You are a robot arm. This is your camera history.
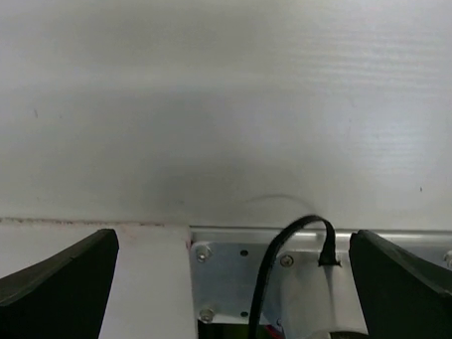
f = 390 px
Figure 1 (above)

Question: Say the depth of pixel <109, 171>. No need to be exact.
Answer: 0.28m.

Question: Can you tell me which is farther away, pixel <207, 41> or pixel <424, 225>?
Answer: Pixel <424, 225>.

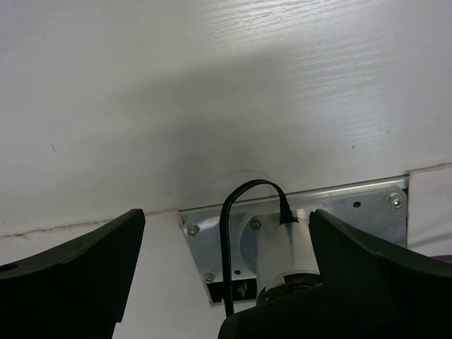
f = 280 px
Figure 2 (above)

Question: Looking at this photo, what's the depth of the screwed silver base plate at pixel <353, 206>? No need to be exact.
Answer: 0.24m.

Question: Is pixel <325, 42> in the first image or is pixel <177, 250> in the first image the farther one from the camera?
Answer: Pixel <177, 250> in the first image.

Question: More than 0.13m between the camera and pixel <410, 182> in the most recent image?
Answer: Yep.

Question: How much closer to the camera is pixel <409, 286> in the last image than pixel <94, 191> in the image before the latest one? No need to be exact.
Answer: 0.22m.

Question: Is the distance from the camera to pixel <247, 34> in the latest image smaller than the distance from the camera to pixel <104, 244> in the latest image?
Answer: Nope.

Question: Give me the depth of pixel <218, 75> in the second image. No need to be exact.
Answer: 0.21m.

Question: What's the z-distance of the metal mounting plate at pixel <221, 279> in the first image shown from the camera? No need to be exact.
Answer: 0.27m.

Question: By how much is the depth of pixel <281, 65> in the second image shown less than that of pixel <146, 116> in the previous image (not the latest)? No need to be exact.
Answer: 0.05m.

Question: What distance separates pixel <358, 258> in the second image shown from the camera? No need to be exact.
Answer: 0.09m.

